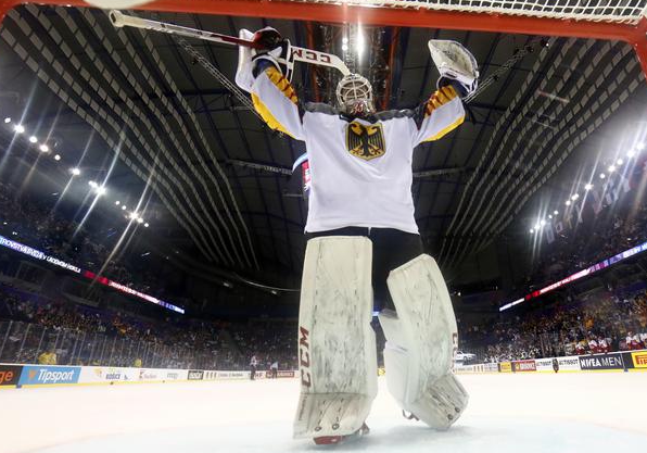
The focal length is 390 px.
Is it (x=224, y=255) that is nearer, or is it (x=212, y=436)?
(x=212, y=436)

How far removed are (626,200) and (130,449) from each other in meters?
17.8

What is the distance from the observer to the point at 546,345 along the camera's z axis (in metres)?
15.3

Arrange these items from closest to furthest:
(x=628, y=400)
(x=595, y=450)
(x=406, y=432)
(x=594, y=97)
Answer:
1. (x=595, y=450)
2. (x=406, y=432)
3. (x=628, y=400)
4. (x=594, y=97)

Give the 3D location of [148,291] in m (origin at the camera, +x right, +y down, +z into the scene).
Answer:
(-8.83, 3.27, 19.91)

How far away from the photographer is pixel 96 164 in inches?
599

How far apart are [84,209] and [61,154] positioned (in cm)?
339

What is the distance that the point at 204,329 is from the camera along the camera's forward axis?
79.7 ft

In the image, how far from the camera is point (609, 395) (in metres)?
2.86

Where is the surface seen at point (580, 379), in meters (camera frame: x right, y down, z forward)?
(4.21, 2.50, 6.23)

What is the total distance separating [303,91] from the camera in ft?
32.4

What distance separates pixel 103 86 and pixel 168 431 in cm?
1107

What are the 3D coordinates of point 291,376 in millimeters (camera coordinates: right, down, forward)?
(-1610, 7636, 19963)

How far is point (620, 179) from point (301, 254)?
51.5 feet

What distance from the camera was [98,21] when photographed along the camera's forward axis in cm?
852

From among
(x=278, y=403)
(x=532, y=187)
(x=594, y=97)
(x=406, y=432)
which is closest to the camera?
(x=406, y=432)

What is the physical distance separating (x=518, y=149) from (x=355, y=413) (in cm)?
1351

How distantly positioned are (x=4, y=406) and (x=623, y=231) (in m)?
17.6

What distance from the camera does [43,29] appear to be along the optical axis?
8646 millimetres

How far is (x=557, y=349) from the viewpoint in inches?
582

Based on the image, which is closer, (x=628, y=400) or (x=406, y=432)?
(x=406, y=432)

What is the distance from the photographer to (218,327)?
25397 mm

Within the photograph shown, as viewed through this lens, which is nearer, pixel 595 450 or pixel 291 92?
pixel 595 450
